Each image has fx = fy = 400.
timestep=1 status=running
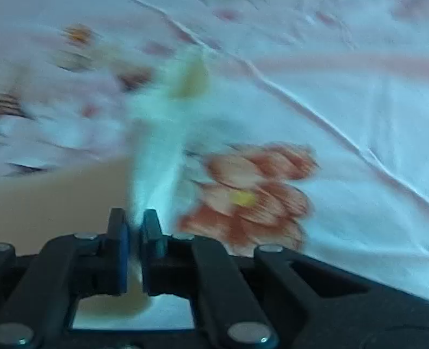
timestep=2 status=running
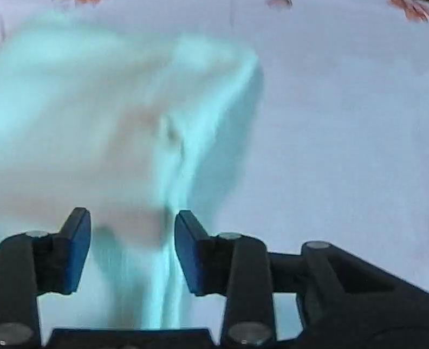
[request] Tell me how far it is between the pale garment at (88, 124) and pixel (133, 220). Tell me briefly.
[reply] ~8.2 cm
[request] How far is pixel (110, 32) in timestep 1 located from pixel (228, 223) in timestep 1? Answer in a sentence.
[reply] It comes to 19.1 cm.
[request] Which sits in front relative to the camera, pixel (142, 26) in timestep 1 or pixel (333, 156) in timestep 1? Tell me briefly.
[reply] pixel (333, 156) in timestep 1
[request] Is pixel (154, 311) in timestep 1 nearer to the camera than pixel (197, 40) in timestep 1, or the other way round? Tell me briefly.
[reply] Pixel (154, 311) in timestep 1.
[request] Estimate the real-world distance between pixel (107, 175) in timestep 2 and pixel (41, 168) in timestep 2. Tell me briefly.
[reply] Estimated: 4.3 cm.
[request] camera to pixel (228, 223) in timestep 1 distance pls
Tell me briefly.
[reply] 19.1 cm from the camera.
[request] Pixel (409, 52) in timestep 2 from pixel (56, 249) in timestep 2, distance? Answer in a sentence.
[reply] They're about 36.4 cm apart.
